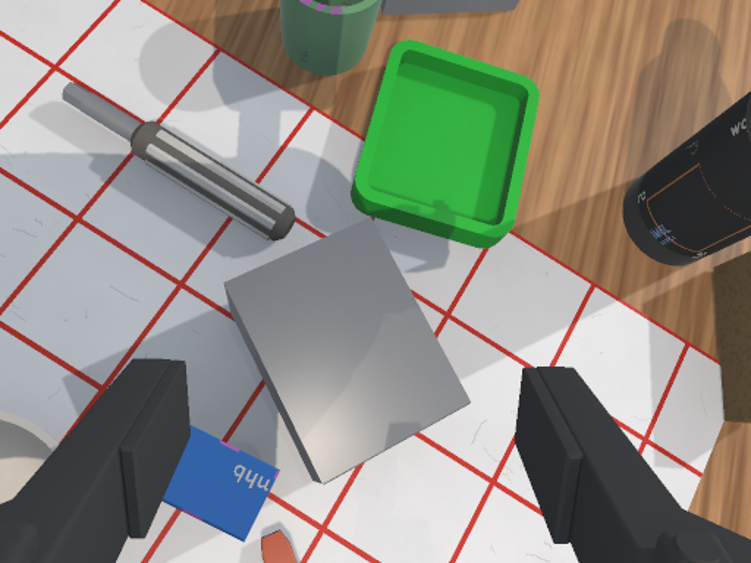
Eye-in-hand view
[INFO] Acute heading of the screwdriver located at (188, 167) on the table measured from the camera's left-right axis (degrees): 31
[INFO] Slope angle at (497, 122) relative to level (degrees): 0
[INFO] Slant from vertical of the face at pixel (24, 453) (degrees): 46
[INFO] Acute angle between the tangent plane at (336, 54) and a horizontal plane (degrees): 87
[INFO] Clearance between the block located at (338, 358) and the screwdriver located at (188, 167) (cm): 1.8
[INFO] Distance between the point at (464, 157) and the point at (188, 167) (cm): 12.7
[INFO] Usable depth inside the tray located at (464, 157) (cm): 1.1
